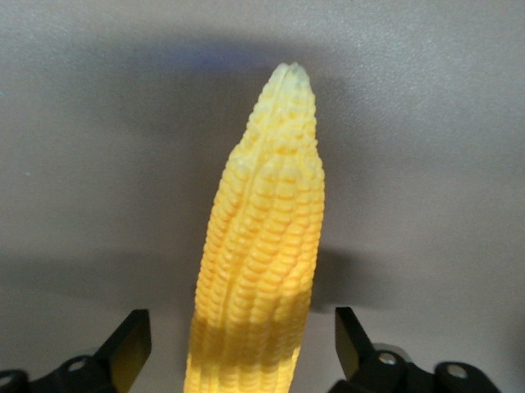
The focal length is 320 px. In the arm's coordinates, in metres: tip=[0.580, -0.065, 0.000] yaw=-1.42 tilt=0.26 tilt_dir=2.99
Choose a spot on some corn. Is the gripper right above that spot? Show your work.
Corn: pixel (262, 246)
Going straight down, the gripper lands at: (243, 313)
Offset right in the image ≈ 0.013 m
Offset up in the image ≈ 0.062 m
Image right, in the arm's axes = (cos(yaw), sin(yaw)) = (cos(-1.42), sin(-1.42)) = (0.150, -0.989)
Image up, in the arm's axes = (-sin(yaw), cos(yaw)) = (0.989, 0.150)
Move = offset right * image right + offset up * image up = 0.013 * (0.150, -0.989) + 0.062 * (0.989, 0.150) = (0.063, -0.004) m
Goal = tip + move = (0.580, -0.065) + (0.063, -0.004) = (0.643, -0.069) m
Length of the move = sqrt(0.063^2 + (-0.004)^2) = 0.063 m
Lined up (within 0.02 m)? 0.063 >= 0.02, so no
